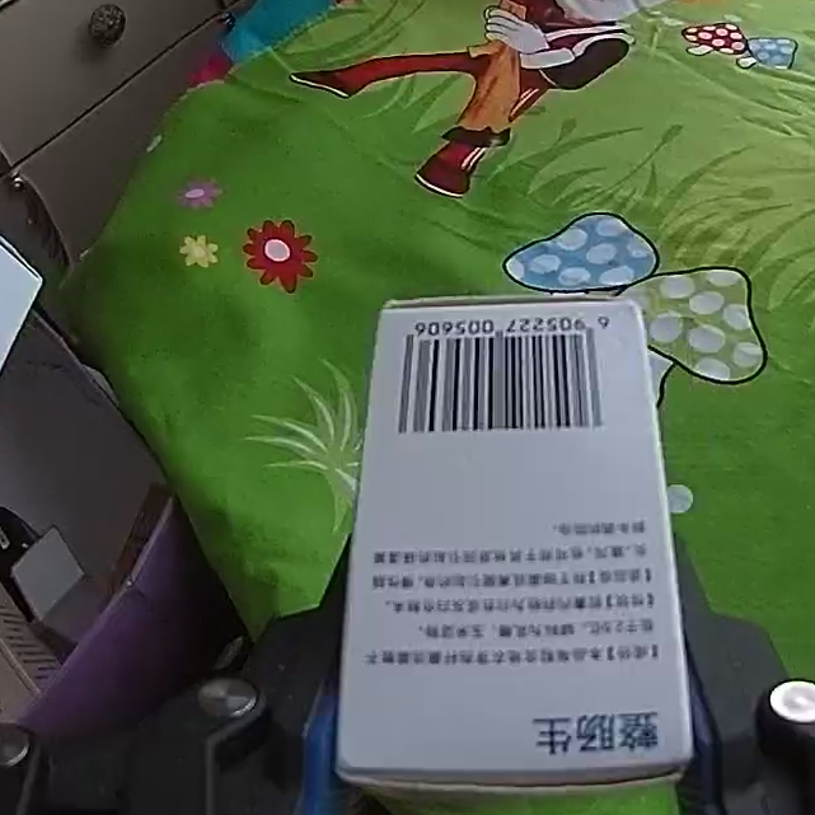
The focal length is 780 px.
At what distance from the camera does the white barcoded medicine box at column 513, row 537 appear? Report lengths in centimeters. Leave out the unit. 9.0
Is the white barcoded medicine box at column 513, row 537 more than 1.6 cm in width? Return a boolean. True
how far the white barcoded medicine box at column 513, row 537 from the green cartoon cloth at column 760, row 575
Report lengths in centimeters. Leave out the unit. 13.2
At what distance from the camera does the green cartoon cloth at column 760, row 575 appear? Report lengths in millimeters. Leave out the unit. 197
